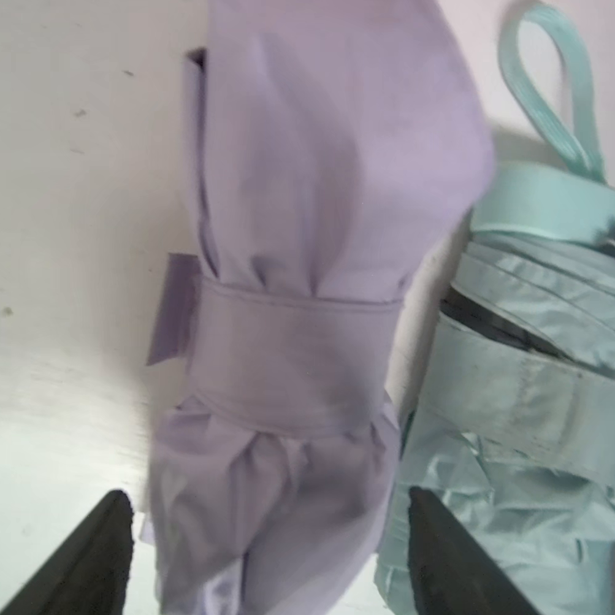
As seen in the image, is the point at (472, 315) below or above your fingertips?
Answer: above
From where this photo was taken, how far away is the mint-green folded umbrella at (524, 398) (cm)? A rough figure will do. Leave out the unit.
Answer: 14
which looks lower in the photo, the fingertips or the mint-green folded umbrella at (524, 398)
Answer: the fingertips
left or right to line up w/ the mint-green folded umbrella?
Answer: right
